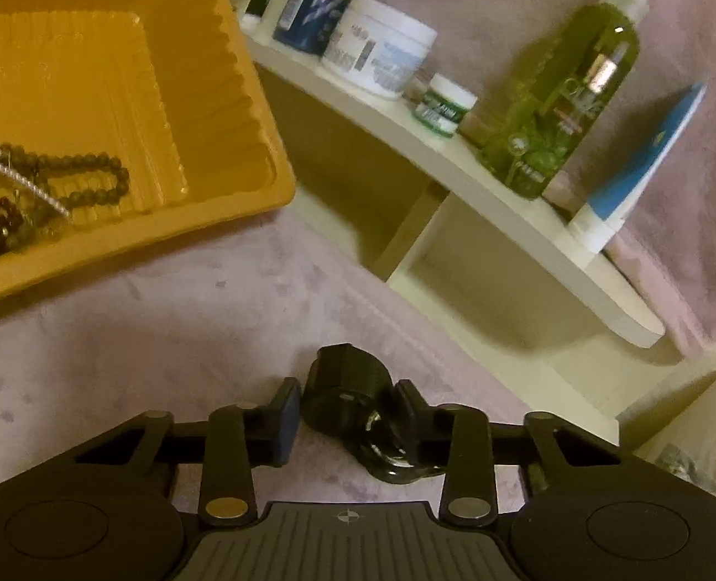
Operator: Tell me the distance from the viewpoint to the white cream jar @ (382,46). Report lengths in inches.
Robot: Roughly 8.9 inches.
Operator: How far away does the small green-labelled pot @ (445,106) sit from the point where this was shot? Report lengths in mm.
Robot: Roughly 237 millimetres.
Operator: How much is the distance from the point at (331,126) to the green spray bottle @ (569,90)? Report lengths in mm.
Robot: Roughly 193 millimetres.
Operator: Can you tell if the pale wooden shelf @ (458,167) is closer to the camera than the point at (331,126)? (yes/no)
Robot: Yes.
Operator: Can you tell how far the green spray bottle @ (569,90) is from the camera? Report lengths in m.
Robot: Roughly 0.193 metres.
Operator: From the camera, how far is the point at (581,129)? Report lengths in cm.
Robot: Roughly 20.5 centimetres.
